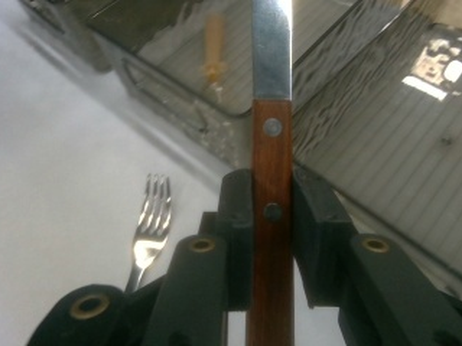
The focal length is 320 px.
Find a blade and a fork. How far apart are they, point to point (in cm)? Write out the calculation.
Blade: at (272, 55), depth ≈ 9.4 cm
Fork: at (155, 215), depth ≈ 23.6 cm
Gap across the image ≈ 10.1 cm
Depth gap = 23.6 - 9.4 = 14.2 cm
Total distance = sqrt(gap across the image^2 + depth gap^2) = sqrt(10.1^2 + 14.2^2) = 17.4 cm
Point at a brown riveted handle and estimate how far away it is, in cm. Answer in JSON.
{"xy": [270, 313], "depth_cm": 8.4}
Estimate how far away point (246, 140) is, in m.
0.200
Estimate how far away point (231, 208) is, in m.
0.076
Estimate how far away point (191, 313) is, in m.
0.049
